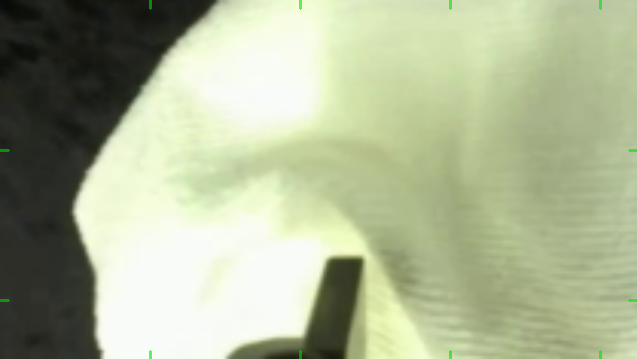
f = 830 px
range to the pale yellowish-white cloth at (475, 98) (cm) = 16.9
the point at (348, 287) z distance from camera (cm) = 14.3
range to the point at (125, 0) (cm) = 22.1
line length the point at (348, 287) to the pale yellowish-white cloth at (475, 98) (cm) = 5.1
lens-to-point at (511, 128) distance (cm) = 16.6
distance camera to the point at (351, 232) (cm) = 16.2
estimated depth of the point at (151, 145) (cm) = 19.0
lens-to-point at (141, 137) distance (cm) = 19.4
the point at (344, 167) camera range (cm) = 17.0
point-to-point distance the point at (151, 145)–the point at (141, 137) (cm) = 0.5
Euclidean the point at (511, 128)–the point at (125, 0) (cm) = 11.0
